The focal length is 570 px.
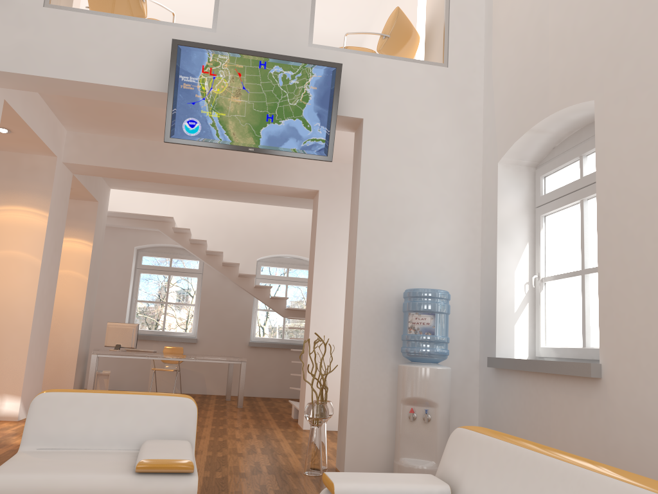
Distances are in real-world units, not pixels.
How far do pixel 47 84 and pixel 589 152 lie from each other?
431 centimetres

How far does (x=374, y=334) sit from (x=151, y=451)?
2285 mm

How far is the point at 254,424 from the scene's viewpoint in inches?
278

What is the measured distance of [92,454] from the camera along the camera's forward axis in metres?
3.02

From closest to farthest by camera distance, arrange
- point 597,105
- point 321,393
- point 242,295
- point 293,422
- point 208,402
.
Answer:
point 597,105
point 321,393
point 293,422
point 208,402
point 242,295

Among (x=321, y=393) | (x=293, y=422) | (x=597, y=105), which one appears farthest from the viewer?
(x=293, y=422)

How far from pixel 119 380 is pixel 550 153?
8.54 m

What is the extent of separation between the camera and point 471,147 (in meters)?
5.16

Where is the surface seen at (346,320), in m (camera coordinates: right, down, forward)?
(0.15, 0.64, 4.97)

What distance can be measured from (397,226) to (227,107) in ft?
5.69

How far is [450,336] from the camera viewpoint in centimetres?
484

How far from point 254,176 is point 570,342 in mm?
4260

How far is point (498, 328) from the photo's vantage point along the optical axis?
460 centimetres

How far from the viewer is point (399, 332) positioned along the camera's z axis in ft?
15.6

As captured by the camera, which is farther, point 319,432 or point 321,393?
point 321,393

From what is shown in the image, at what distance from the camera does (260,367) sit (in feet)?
35.3

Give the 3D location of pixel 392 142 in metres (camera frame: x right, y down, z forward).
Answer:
(0.56, -0.92, 5.03)

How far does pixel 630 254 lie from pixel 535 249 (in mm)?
1648

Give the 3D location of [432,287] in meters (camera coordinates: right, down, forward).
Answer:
(0.88, 0.34, 4.88)

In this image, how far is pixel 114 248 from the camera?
419 inches

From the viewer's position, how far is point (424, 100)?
16.9 feet

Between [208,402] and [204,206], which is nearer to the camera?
[208,402]

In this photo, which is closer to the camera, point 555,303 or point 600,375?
point 600,375
